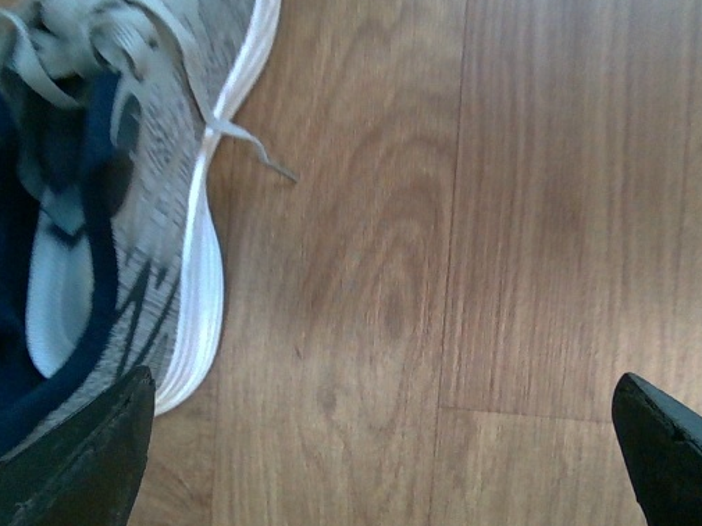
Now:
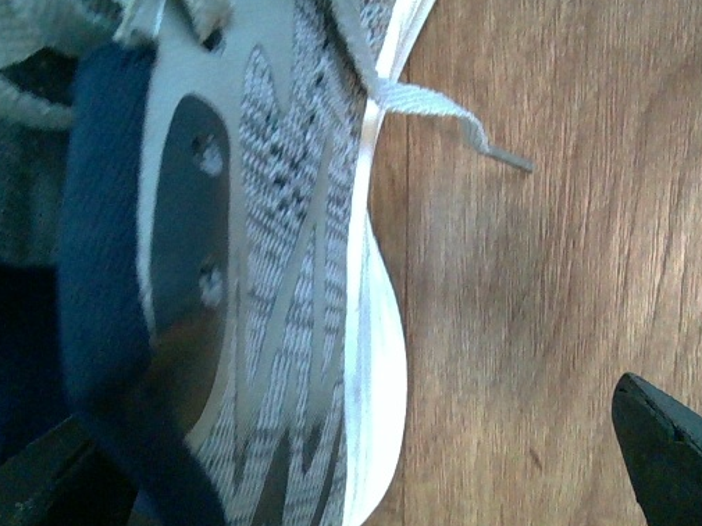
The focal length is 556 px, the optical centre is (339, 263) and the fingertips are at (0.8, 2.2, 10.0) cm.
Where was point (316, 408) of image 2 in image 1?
[165, 258]
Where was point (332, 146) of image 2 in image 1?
[184, 137]
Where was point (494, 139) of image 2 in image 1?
[278, 164]
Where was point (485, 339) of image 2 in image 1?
[271, 277]
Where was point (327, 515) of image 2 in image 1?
[165, 325]
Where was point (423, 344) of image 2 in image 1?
[235, 281]
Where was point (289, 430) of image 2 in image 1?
[151, 260]
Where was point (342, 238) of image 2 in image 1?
[186, 183]
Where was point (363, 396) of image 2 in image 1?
[193, 281]
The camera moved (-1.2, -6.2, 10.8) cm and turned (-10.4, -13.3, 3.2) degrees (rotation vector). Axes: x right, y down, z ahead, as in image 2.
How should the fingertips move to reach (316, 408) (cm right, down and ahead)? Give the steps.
Same point in image 1: (165, 258)
Lens distortion: small
With the camera's turn undone = (165, 258) rotated by (10.4, 13.3, -3.2) degrees = (295, 164)
Parallax in y = 164 − 408 = -244 px
Pixels from centre = 164 − 263 = -99 px
Depth = (focal length × move down − pixels from centre × move ahead) ÷ parallax = (556 × (-6.2) − (-99) × 10.8) ÷ (-244) = (-3447.2 − (-1069.2)) ÷ (-244) = -2378 ÷ (-244) = 9.7 cm
Right of the camera = (x − centre x) × depth ÷ focal length = (316 − 339) × 9.7 ÷ 556 = -0.4 cm
Down from the camera = (y − centre y) × depth ÷ focal length = (408 − 263) × 9.7 ÷ 556 = 2.5 cm
From the fingertips = (right, down, depth) − fingertips = (-0.4, 2.5, 9.7) − (0.8, 2.2, 10.0) = (-1.2, 0.3, -0.3) cm
Between the fingers? yes
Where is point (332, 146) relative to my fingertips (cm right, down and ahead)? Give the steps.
Same point in image 1: (184, 137)
Lens distortion: small
With the camera's turn undone = (184, 137) rotated by (10.4, 13.3, -3.2) degrees = (303, 38)
Parallax in y = 38 − 146 = -108 px
Pixels from centre = 38 − 263 = -225 px
Depth = (focal length × move down − pixels from centre × move ahead) ÷ parallax = (556 × (-6.2) − (-225) × 10.8) ÷ (-108) = (-3447.2 − (-2430)) ÷ (-108) = -1017.2 ÷ (-108) = 9.4 cm
Right of the camera = (x − centre x) × depth ÷ focal length = (332 − 339) × 9.4 ÷ 556 = -0.1 cm
Down from the camera = (y − centre y) × depth ÷ focal length = (146 − 263) × 9.4 ÷ 556 = -2.0 cm
From the fingertips = (right, down, depth) − fingertips = (-0.1, -2.0, 9.4) − (0.8, 2.2, 10.0) = (-0.9, -4.2, -0.6) cm
Between the fingers? no
